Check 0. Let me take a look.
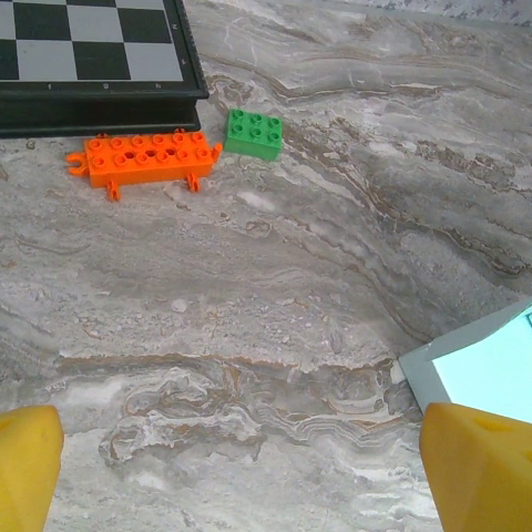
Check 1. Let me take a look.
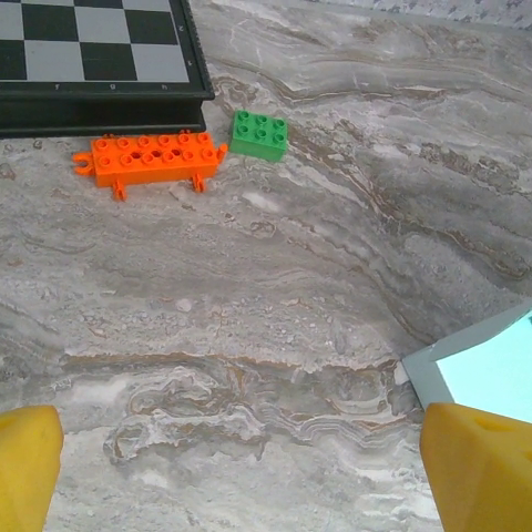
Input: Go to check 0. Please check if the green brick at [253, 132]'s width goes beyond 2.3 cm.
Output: Yes.
